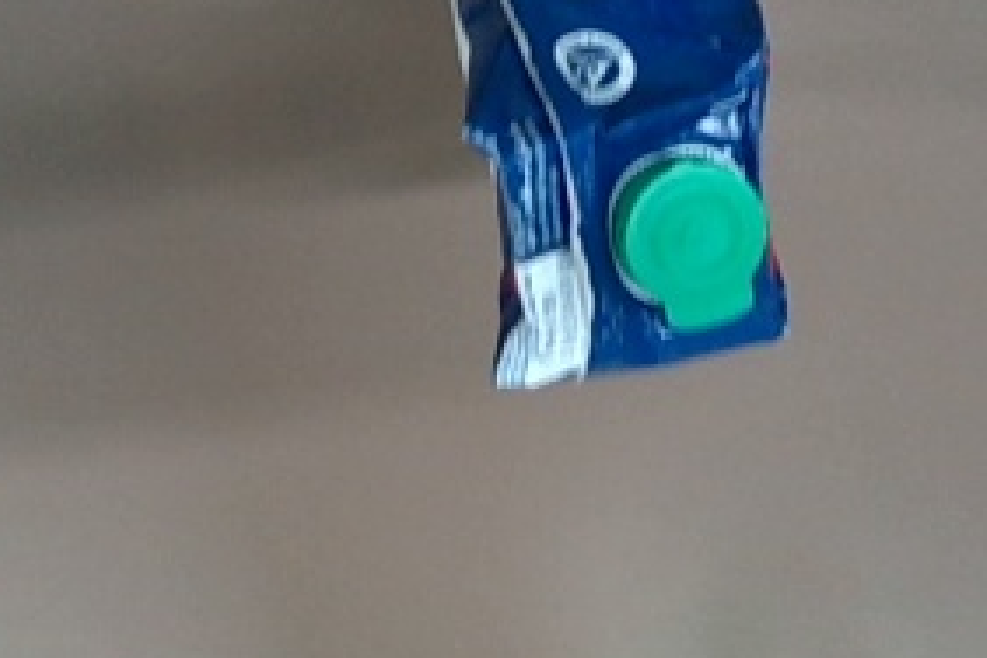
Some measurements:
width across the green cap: 3.2 cm
